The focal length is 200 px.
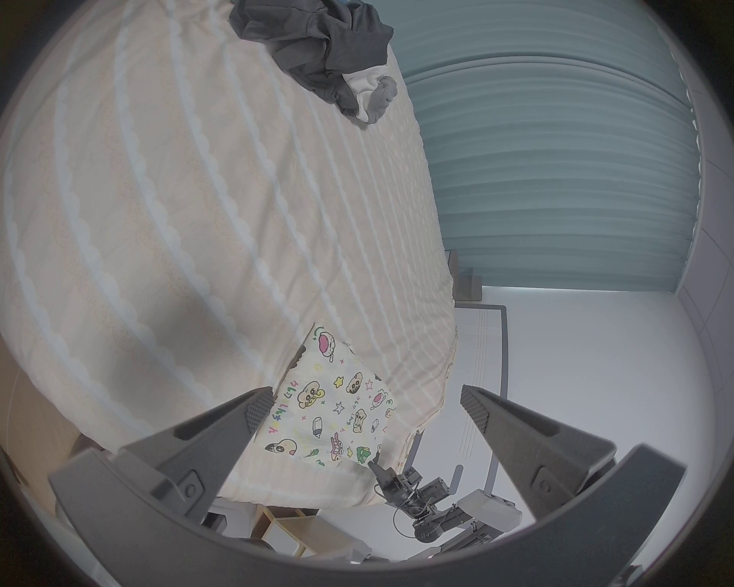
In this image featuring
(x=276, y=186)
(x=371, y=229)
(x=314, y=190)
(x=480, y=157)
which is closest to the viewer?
(x=276, y=186)

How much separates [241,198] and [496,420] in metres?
0.30

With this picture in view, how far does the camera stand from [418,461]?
2.650 feet

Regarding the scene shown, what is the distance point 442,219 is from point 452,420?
4.680 feet

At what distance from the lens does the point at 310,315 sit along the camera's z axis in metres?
0.31

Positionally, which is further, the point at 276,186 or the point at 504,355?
the point at 504,355

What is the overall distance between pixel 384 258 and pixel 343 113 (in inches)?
14.83

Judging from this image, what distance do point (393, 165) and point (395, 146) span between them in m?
0.10

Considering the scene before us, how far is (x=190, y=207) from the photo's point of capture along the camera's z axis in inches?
6.14

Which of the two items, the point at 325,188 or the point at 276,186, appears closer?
the point at 276,186

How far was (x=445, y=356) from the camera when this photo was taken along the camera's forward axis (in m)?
0.92

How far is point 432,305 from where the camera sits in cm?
96.1

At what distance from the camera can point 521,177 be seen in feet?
3.30

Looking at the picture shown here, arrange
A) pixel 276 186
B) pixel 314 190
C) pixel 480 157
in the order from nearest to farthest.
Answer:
pixel 276 186 < pixel 314 190 < pixel 480 157

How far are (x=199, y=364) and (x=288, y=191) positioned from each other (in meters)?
0.26

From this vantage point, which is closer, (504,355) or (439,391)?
(439,391)

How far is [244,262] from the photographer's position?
217mm

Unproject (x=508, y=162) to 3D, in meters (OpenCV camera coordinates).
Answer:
(0.949, -0.877, 0.989)

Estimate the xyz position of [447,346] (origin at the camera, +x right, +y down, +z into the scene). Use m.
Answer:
(0.421, 0.270, 0.964)

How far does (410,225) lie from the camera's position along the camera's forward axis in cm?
71.7

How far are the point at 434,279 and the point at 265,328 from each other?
3.098 ft

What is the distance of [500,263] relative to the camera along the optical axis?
60.70 inches

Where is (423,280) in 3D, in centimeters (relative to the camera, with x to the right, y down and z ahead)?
(25.7, -6.1, 86.9)
